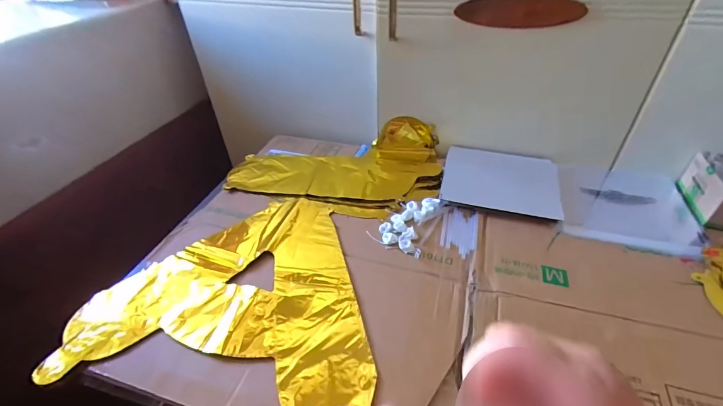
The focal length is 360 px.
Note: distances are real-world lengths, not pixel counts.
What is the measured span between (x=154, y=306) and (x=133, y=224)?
64.2cm

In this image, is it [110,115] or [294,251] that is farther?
[110,115]

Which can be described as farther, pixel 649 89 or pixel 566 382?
pixel 649 89

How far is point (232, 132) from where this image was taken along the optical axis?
3.446 ft

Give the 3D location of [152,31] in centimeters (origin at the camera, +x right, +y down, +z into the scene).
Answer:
(-61.6, -50.6, 106.2)

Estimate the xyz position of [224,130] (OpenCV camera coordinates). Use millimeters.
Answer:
(-396, -210, 1038)

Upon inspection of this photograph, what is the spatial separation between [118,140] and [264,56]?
21.19 inches

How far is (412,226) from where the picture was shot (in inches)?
22.94

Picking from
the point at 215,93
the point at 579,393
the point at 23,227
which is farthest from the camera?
the point at 215,93

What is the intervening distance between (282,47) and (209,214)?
592 millimetres

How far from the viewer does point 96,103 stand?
991mm

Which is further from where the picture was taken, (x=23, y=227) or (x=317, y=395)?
(x=23, y=227)

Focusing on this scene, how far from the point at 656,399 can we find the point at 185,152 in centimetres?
118.5

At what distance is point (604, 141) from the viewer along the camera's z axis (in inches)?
25.63

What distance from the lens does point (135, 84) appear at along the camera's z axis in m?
1.095

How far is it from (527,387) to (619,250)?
19.20 inches

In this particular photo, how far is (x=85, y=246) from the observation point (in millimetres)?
888

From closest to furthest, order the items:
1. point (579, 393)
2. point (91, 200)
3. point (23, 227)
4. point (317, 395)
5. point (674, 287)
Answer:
point (579, 393)
point (317, 395)
point (674, 287)
point (23, 227)
point (91, 200)

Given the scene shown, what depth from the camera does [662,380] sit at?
39.6cm

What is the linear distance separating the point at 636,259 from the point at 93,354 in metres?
0.744

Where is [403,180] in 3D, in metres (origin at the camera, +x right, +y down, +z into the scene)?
(0.081, -0.043, 0.691)

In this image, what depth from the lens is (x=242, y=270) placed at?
526 millimetres

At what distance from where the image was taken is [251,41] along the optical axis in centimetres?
97.1
